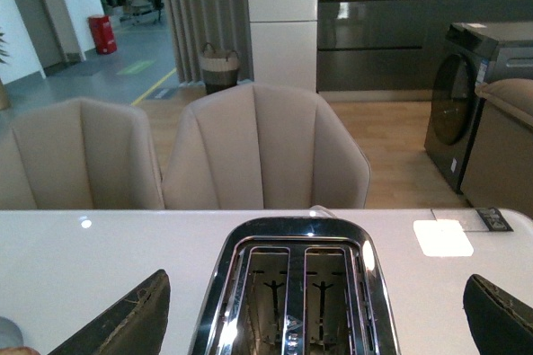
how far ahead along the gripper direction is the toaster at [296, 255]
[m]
0.190
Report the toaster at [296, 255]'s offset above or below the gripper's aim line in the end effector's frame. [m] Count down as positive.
0.138
